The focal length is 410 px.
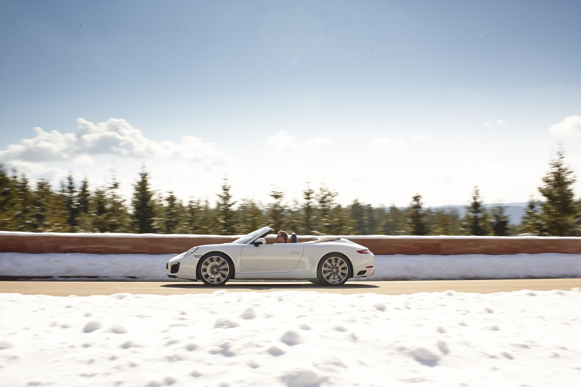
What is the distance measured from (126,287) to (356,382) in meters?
6.83

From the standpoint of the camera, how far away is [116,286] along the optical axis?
28.3 ft

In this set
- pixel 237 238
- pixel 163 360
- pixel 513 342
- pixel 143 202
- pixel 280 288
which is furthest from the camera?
pixel 143 202

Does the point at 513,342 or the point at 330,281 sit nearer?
the point at 513,342

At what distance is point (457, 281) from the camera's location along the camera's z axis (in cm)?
1016

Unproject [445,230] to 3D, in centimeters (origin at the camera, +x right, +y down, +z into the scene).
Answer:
(1297, 310, 3416)

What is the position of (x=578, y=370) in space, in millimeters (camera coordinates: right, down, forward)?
(2202, 1348, 3109)

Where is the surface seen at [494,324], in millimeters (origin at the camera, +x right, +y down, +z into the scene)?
(2113, 1359, 4219)

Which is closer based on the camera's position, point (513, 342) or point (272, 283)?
point (513, 342)

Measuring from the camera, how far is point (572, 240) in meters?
12.6

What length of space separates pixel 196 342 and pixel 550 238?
12.8 meters

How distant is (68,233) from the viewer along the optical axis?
11.6 metres

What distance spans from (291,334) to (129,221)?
24.1 m

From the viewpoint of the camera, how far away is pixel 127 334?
3697 millimetres

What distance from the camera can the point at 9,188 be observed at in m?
21.2

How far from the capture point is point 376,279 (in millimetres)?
10633

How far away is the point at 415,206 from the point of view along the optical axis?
1230 inches

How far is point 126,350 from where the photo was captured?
3309 millimetres

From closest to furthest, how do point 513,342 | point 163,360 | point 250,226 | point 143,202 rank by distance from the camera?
point 163,360
point 513,342
point 250,226
point 143,202

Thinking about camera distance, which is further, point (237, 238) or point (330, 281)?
point (237, 238)

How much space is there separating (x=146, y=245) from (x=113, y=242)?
89cm

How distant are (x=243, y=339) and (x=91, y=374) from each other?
1210 mm

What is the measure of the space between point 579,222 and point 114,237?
26687mm
